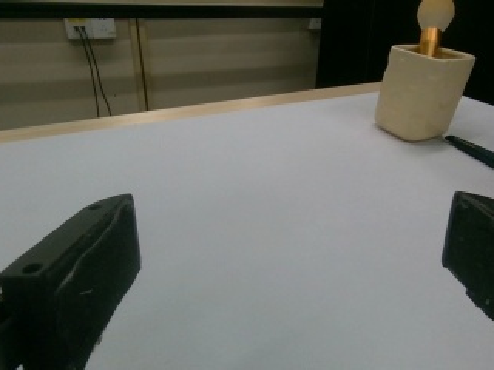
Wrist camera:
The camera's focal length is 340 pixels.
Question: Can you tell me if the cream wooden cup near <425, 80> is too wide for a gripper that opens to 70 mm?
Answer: yes

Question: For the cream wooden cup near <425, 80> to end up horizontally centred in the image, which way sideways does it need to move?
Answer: left

